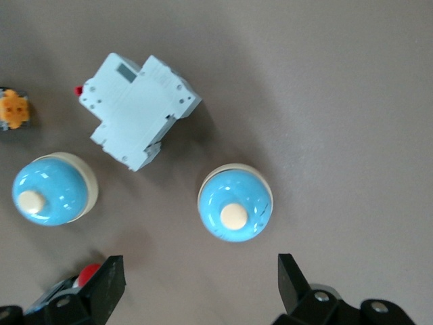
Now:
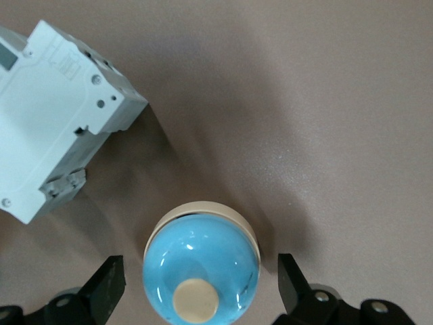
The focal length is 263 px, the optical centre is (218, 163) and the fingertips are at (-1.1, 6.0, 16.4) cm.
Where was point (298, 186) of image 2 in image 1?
[298, 154]
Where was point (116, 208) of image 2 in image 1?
[179, 168]
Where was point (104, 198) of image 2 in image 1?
[171, 161]
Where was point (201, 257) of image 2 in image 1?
[237, 192]
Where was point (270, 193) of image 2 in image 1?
[280, 159]
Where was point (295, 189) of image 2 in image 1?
[296, 156]
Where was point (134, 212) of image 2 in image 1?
[190, 171]
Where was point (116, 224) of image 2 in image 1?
[179, 178]
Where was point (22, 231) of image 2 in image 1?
[117, 181]
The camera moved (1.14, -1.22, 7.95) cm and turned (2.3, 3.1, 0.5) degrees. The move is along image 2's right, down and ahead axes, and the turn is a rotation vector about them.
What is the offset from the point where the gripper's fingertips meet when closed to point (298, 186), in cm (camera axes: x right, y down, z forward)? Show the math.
Same point in image 1: (298, 154)
Lens distortion: small
Corrected for the turn = (298, 154) rotated by (-2.3, -3.1, -0.5) degrees = (283, 164)
Shift in y = 164 − 186 = -22 px
Pixels from centre = 164 − 163 = 1 px
Depth = (focal length × move down − pixels from centre × move ahead) / shift = (263 × (-1.22) − 1 × 7.95) / (-22) = (-320.86 − 7.95) / (-22) = -328.81 / (-22) = 14.9 cm
Right of the camera = (x − centre x) × depth / focal length = (298 − 218) × 14.9 / 263 = 4.5 cm
Down from the camera = (y − centre y) × depth / focal length = (186 − 163) × 14.9 / 263 = 1.3 cm
From the fingertips = (right, down, depth) − fingertips = (4.5, 1.3, 14.9) − (-1.1, 6.0, 16.4) = (5.6, -4.7, -1.5) cm
Would closing now pinch that exact spot? no
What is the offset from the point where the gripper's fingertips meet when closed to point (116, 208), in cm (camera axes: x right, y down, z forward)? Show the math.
Same point in image 1: (179, 168)
Lens distortion: small
Corrected for the turn = (179, 168) rotated by (-2.3, -3.1, -0.5) degrees = (164, 179)
Shift in x = 164 − 116 = 48 px
Pixels from centre = 164 − 218 = -54 px
Depth = (focal length × move right − pixels from centre × move ahead) / shift = (263 × 1.14 − (-54) × 7.95) / 48 = (299.82 − (-429.3)) / 48 = 729.12 / 48 = 15.2 cm
Right of the camera = (x − centre x) × depth / focal length = (116 − 218) × 15.2 / 263 = -5.9 cm
Down from the camera = (y − centre y) × depth / focal length = (208 − 163) × 15.2 / 263 = 2.6 cm
From the fingertips = (right, down, depth) − fingertips = (-5.9, 2.6, 15.2) − (-1.1, 6.0, 16.4) = (-4.8, -3.4, -1.2) cm
Would closing now pinch that exact spot? no
